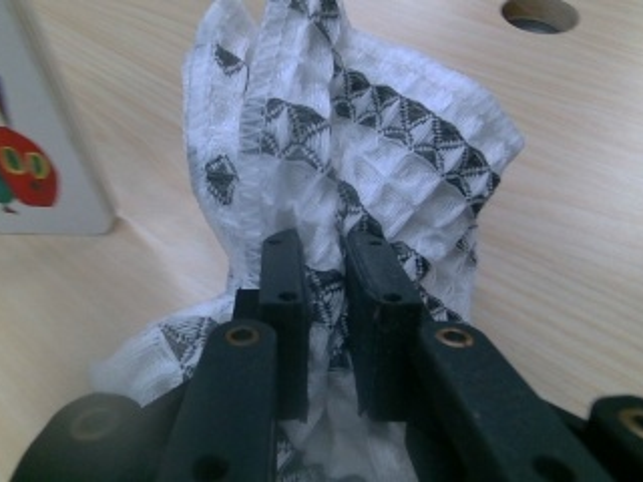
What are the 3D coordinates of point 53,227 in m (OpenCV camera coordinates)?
(-0.127, -0.006, 0.195)

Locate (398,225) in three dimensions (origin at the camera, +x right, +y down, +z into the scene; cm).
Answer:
(1.8, -0.4, 10.6)

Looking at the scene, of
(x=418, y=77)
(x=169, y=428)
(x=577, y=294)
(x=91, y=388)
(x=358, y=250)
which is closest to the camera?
(x=169, y=428)

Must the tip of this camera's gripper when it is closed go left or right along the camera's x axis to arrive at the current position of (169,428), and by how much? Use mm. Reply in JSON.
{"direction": "left", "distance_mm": 21}

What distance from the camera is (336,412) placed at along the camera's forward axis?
0.091 meters

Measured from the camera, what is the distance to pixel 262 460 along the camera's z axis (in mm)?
46

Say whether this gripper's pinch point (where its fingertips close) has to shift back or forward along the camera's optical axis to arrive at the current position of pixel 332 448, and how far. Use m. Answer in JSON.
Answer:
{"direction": "back", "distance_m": 0.023}

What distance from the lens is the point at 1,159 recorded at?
165mm

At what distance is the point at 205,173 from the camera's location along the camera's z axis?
0.338 ft

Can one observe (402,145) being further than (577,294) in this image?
No

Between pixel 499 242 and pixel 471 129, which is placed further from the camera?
pixel 499 242

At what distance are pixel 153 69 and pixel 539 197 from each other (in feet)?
0.775

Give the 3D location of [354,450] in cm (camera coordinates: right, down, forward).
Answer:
(0.7, 4.3, 9.0)

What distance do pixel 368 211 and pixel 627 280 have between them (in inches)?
5.75

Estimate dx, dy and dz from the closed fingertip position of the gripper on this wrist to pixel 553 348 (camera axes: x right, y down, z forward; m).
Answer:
(0.090, 0.033, 0.063)

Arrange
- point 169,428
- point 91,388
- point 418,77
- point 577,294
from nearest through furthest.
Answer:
point 169,428
point 418,77
point 91,388
point 577,294

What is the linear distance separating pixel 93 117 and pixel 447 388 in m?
0.255

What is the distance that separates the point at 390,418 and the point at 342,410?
1.3 centimetres

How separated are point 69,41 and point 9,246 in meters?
0.174

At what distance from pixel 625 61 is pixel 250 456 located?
1.070 ft

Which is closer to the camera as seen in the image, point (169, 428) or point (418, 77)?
point (169, 428)

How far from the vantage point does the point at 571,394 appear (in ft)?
0.544

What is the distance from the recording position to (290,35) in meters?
0.102

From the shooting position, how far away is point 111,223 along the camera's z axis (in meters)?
0.198

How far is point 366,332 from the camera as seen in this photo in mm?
82

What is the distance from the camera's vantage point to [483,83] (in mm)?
264

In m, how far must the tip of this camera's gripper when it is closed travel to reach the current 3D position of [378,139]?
0.039
